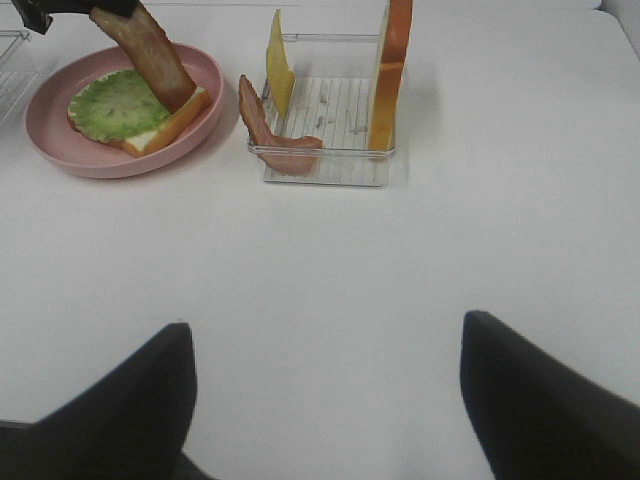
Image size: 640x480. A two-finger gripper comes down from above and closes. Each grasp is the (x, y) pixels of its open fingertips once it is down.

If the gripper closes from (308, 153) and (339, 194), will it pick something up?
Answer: Yes

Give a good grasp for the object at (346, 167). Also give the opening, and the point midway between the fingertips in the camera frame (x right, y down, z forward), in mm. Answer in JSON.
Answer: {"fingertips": [[223, 133], [290, 112]], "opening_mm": 62, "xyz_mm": [-54, -86, 436]}

